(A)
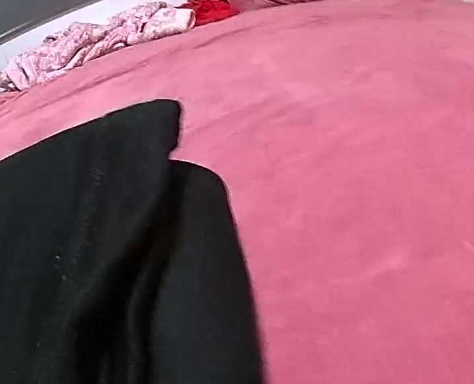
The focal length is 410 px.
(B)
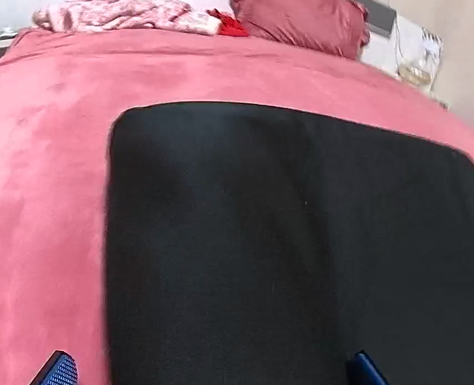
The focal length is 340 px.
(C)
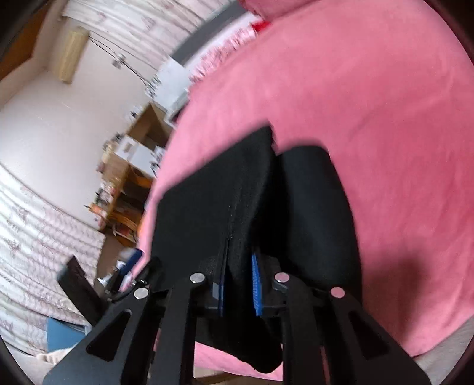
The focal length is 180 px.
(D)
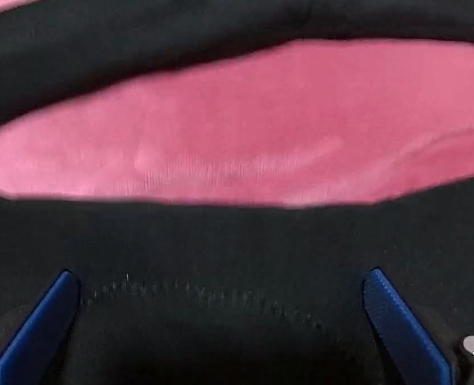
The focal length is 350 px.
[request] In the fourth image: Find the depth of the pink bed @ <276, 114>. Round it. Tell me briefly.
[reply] 16 centimeters from the camera.
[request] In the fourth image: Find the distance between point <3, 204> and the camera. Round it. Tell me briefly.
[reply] Roughly 12 centimeters from the viewpoint.
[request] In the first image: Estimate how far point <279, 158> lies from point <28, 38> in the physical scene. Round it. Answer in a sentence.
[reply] The distance is about 168 centimeters.
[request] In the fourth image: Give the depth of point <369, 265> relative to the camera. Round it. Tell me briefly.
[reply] About 11 centimeters.
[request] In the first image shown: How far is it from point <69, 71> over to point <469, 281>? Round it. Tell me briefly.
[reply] About 125 centimeters.
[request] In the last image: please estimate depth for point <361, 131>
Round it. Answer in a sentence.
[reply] The depth is 16 centimeters.
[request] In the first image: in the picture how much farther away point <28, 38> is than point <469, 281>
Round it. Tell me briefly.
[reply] Around 137 centimeters deeper.
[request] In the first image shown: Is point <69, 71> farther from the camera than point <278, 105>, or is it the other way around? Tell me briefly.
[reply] point <69, 71>
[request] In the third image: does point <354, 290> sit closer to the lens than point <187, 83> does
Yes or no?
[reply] yes
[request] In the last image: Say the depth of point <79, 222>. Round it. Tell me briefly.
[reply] Roughly 12 centimeters from the viewpoint.
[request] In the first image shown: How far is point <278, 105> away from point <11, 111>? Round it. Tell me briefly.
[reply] approx 74 centimeters
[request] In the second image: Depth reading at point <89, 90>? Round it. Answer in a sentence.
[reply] It's roughly 42 centimeters from the lens.
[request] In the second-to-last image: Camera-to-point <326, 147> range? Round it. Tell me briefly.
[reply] Depth: 20 centimeters.
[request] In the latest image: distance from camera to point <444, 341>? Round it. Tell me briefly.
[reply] 7 centimeters from the camera.
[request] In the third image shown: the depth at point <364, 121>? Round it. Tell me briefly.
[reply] About 17 centimeters.
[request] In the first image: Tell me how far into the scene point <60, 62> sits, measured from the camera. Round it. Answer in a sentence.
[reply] It's 124 centimeters away.
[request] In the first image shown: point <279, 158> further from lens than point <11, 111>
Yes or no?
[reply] no
